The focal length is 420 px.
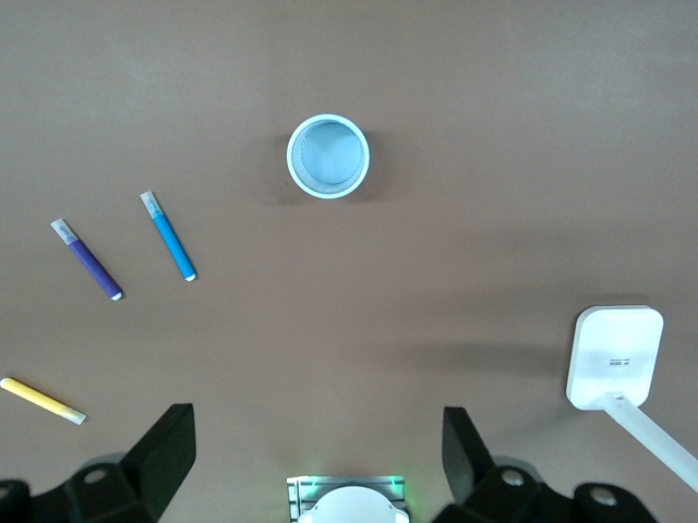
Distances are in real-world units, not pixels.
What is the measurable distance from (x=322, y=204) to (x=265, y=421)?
1.180ft

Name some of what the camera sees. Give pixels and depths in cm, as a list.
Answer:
- blue marker (169, 235): 57.8 cm
- blue cup (292, 156): 47.1 cm

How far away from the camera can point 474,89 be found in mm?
529

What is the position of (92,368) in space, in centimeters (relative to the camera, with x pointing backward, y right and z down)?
(-64.6, -40.0, 16.3)

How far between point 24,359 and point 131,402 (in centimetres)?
17.1

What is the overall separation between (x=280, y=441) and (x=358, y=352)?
0.205m

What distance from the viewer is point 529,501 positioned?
0.317ft

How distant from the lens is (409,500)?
71.6 cm

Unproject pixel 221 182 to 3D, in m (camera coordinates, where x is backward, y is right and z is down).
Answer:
(-0.564, -0.174, -0.108)

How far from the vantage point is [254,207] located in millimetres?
574

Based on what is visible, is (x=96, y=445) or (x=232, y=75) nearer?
(x=232, y=75)

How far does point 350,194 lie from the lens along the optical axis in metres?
0.567

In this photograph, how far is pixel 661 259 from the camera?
591 mm

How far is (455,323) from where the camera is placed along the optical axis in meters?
0.620

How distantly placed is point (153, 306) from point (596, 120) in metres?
0.658

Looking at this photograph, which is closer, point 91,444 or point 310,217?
point 310,217

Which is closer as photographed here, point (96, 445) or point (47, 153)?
point (47, 153)

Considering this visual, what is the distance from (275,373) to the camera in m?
0.645
